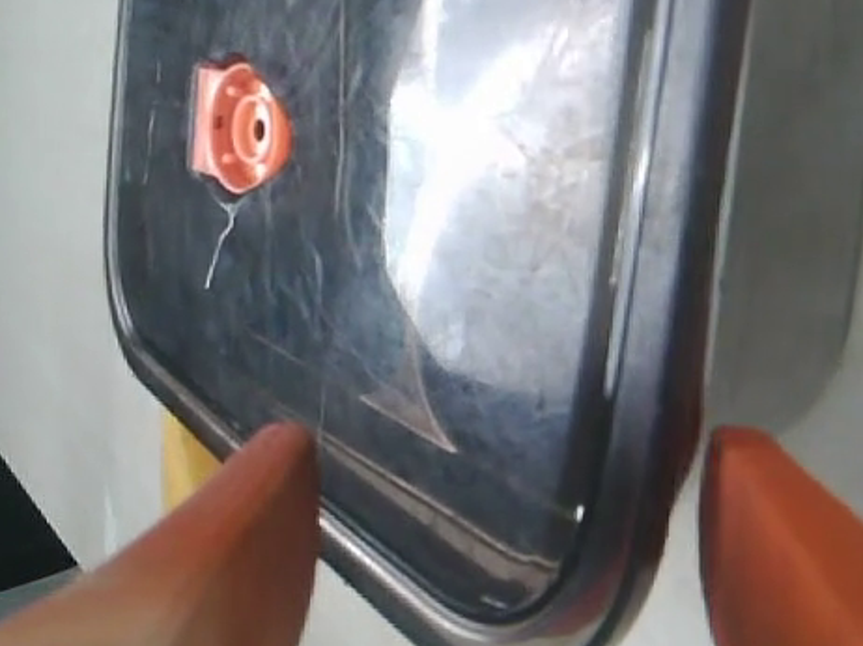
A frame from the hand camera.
Depth-wise, along the approach, the lid at (436, 241) lies in front of the fingers by 4cm.
Lining the jaws up with the lid at (436, 241) requires a translation of 1cm to the left and 2cm up.
